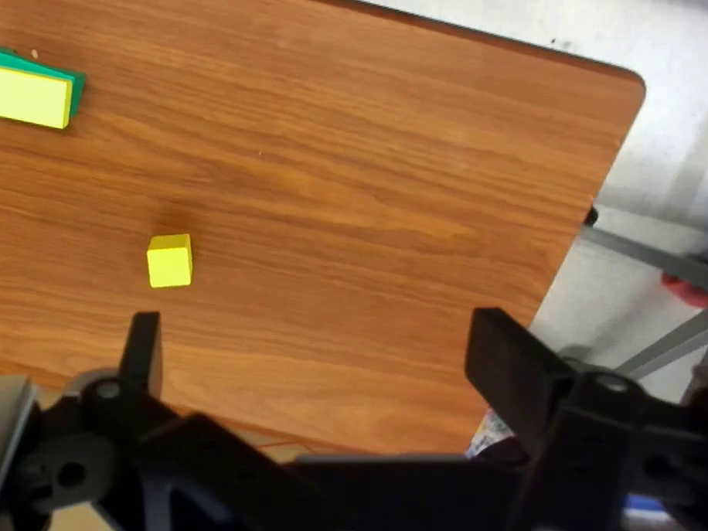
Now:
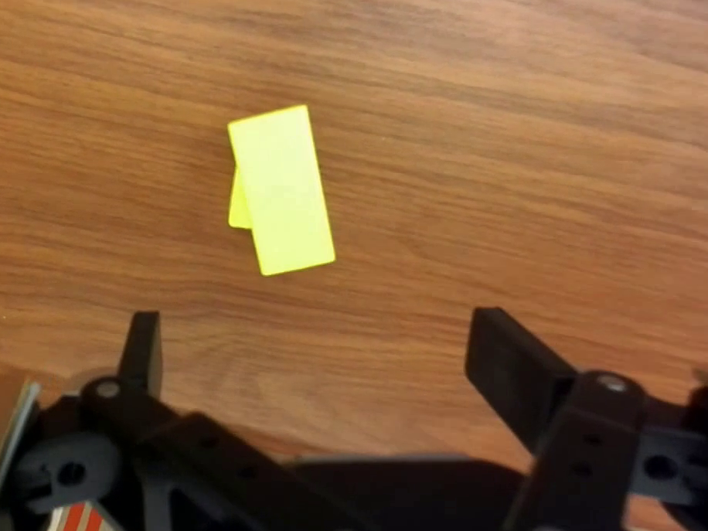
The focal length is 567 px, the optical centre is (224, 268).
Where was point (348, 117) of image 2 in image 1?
[218, 232]
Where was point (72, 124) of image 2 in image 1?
[56, 229]
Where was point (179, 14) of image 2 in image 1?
[119, 174]
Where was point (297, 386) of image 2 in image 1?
[193, 379]
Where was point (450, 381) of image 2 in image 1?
[282, 379]
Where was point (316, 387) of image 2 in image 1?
[204, 381]
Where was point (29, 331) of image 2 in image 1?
[29, 343]
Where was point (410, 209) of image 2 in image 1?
[255, 283]
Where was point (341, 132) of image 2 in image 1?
[213, 240]
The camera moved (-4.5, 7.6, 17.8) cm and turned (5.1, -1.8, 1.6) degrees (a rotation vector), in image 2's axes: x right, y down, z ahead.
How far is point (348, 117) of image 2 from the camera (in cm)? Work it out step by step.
Same point in image 1: (218, 232)
Lens distortion: small
With the camera's turn undone = (218, 232) rotated by (-5.1, 1.8, -1.6) degrees = (236, 282)
Shift in y = 282 - 117 = 165 px
Pixels from centre = 282 - 268 = 14 px
Depth = (focal length * move down - pixels from centre * move ahead) / shift = (567 * 7.6 - 14 * 17.8) / 165 = (4309.2 - 249.2) / 165 = 4060 / 165 = 24.6 cm
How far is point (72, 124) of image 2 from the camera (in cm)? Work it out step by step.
Same point in image 1: (56, 229)
Lens distortion: small
With the camera's turn undone = (56, 229) rotated by (-5.1, 1.8, -1.6) degrees = (75, 284)
Shift in y = 284 - 124 = 160 px
Pixels from centre = 284 - 268 = 16 px
Depth = (focal length * move down - pixels from centre * move ahead) / shift = (567 * 7.6 - 16 * 17.8) / 160 = (4309.2 - 284.8) / 160 = 4024.4 / 160 = 25.2 cm
